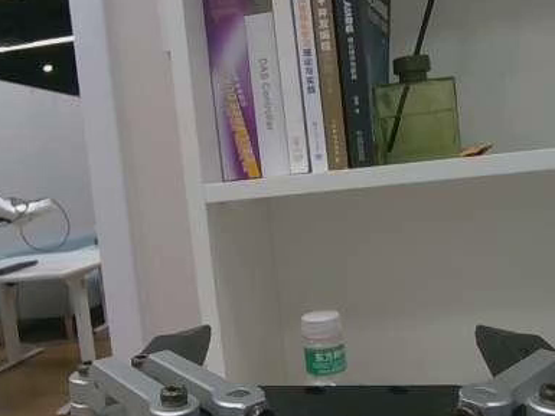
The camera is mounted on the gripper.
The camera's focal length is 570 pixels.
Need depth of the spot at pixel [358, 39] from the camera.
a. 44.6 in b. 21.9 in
b. 21.9 in
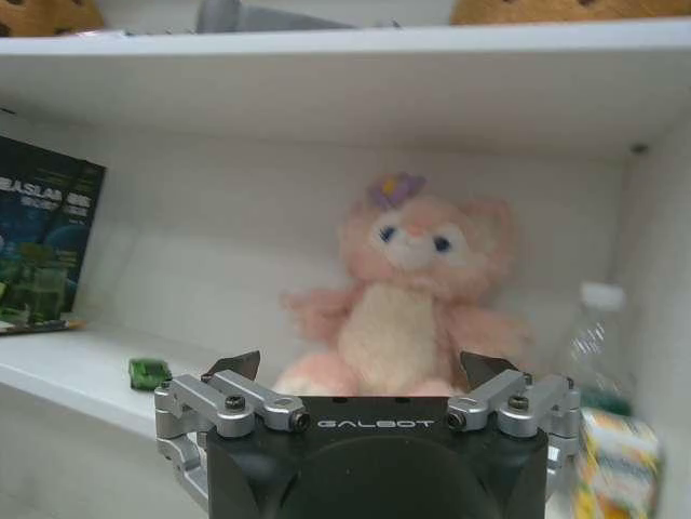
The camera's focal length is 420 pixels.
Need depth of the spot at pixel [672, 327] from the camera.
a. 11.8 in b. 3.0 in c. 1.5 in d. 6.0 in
a. 11.8 in
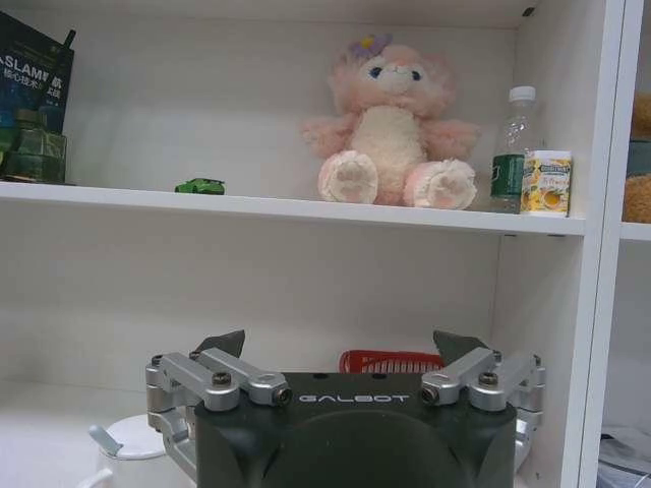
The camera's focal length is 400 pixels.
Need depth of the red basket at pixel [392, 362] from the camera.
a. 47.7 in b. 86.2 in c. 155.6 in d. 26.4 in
d. 26.4 in
